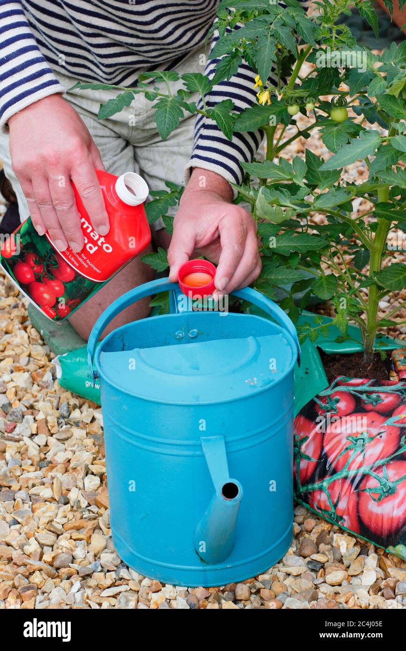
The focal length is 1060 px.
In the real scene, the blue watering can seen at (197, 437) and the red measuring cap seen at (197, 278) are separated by twenty centimetres, point to point.
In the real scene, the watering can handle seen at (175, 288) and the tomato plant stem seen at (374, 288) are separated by twenty-six centimetres, point to point.
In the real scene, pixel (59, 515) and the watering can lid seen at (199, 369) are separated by thirty-one centimetres, point to point.
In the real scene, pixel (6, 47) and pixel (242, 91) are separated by thirty centimetres, point to point.
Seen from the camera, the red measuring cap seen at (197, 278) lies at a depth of one hundred twenty-two centimetres.
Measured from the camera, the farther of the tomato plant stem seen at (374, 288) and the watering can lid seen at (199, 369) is the tomato plant stem.
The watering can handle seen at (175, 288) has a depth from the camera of one hundred twenty-six centimetres.
